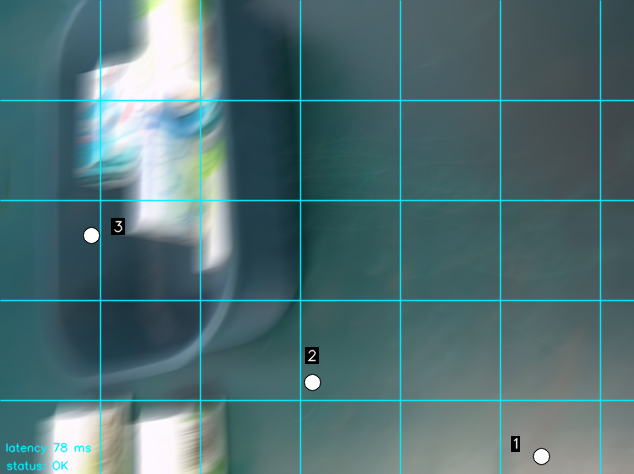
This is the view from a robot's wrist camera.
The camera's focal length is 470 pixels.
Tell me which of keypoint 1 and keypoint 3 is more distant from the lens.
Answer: Keypoint 3.
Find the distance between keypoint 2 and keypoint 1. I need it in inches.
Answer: About 5.7 in.
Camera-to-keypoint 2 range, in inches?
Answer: About 11.8 in.
